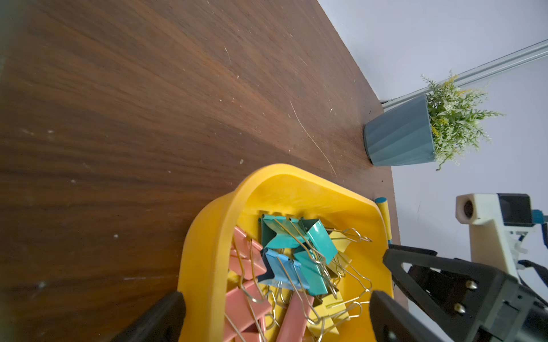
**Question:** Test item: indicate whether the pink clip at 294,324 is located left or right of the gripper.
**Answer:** right

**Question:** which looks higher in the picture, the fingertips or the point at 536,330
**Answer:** the fingertips

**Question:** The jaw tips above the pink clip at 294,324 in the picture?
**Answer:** yes

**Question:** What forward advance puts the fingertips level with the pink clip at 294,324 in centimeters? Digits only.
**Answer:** 4

